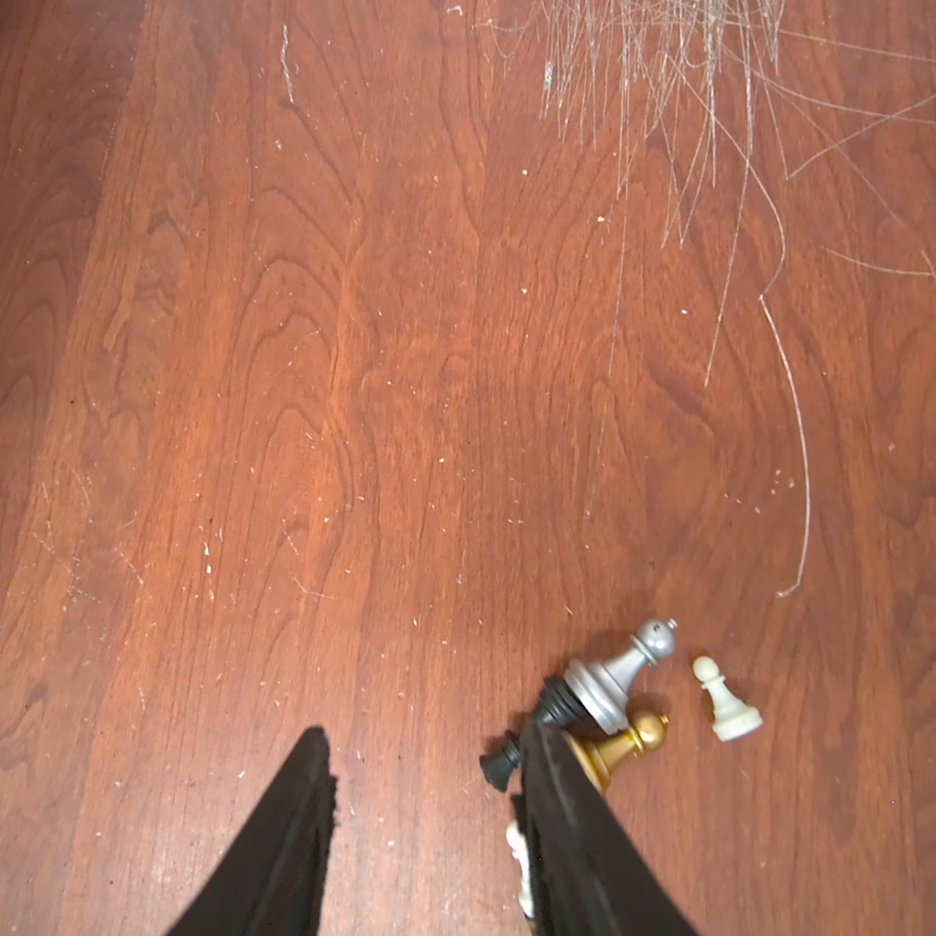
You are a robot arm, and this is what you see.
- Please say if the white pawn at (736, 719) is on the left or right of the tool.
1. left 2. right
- 2.
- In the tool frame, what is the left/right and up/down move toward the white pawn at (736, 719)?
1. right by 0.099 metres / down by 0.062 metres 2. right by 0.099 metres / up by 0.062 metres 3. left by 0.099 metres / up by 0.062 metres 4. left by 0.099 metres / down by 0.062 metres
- 1.
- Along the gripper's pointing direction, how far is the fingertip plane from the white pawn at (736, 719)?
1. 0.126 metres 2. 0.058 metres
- 2.
